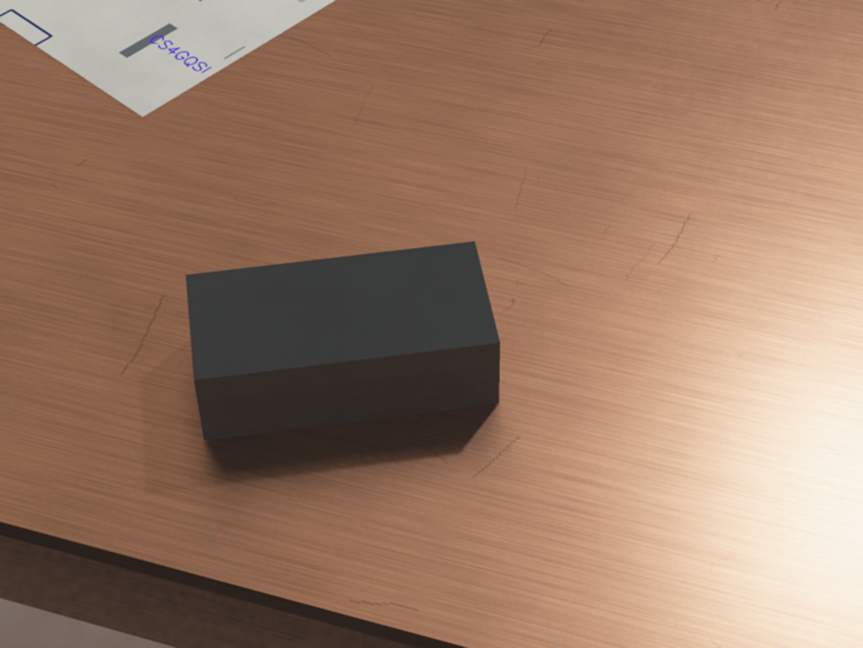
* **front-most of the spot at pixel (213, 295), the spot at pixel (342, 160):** the spot at pixel (213, 295)
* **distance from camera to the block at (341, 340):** 38.7 centimetres
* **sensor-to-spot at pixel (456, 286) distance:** 39.9 centimetres
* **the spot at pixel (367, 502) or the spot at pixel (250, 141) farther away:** the spot at pixel (250, 141)
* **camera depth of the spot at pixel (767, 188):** 45.1 centimetres
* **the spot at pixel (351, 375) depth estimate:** 38.7 centimetres
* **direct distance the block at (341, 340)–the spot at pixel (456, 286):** 3.1 centimetres
